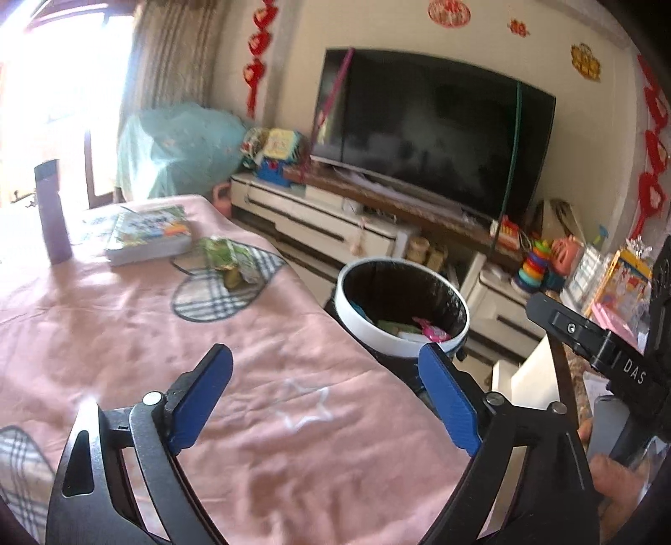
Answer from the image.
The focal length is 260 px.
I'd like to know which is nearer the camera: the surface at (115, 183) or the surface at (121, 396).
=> surface at (121, 396)
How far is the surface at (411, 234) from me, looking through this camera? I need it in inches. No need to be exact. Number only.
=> 44
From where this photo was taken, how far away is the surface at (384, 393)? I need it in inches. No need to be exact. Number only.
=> 9
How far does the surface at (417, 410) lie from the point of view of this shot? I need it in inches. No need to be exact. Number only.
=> 9
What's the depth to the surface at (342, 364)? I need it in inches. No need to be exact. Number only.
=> 10
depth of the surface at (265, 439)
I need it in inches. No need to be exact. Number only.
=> 7
